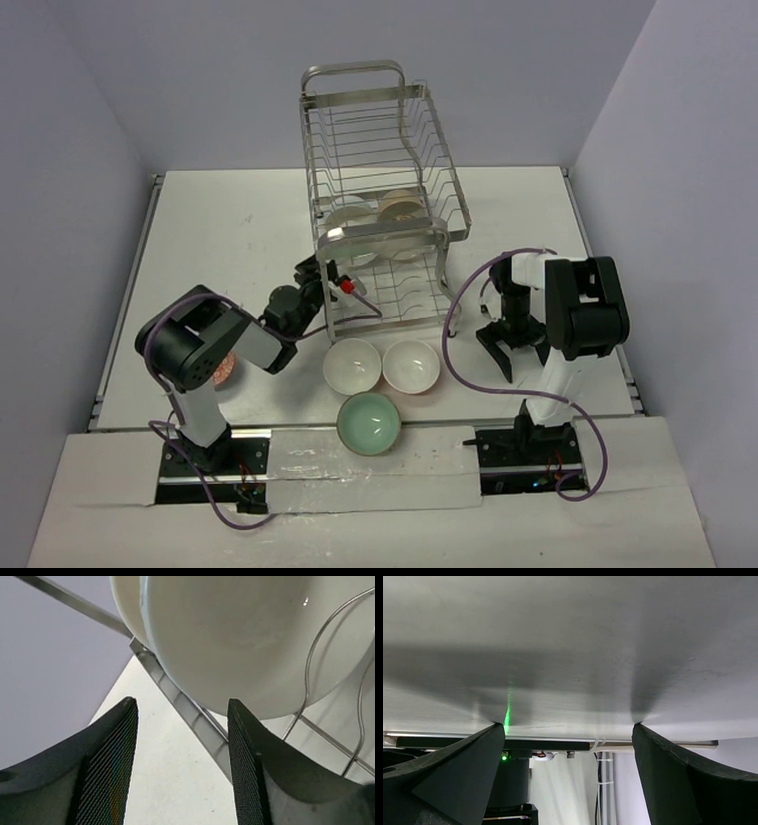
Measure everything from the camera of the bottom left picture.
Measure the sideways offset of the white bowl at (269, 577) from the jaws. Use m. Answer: right 0.041 m
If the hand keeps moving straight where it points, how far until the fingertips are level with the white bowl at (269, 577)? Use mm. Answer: 78 mm
